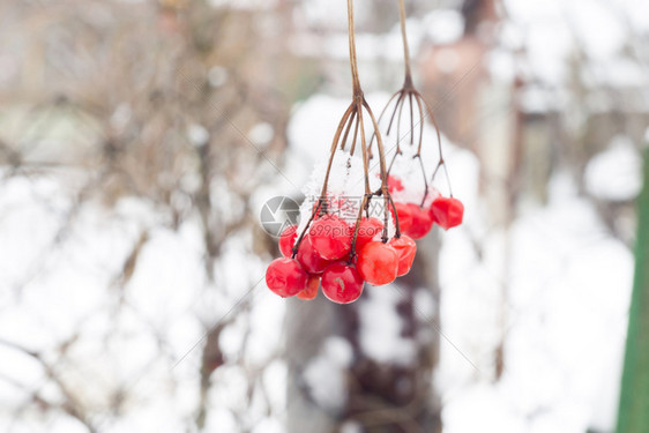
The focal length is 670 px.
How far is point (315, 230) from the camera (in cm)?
14.8
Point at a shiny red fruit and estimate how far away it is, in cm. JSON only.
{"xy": [342, 283], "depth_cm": 15.1}
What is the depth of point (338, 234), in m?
0.151
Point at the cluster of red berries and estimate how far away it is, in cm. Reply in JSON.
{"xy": [349, 256], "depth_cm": 15.6}
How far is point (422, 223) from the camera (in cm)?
18.4
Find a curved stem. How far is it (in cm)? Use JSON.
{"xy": [382, 172], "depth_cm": 13.4}
